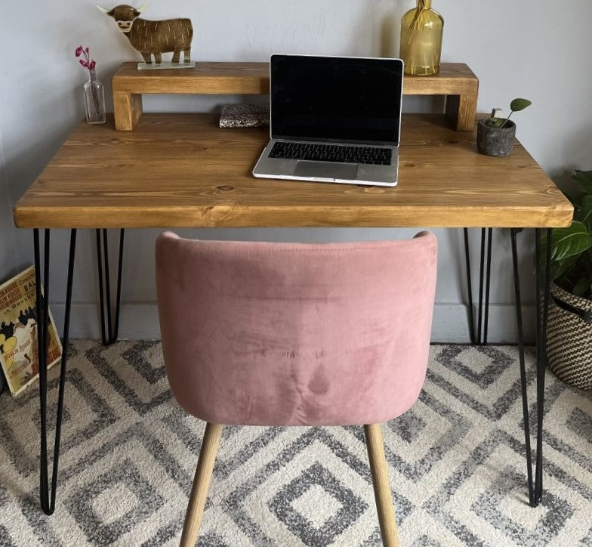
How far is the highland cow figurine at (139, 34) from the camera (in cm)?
169.4
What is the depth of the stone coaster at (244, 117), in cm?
177.3
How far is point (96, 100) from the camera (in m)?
1.781
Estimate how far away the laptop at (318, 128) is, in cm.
163.8
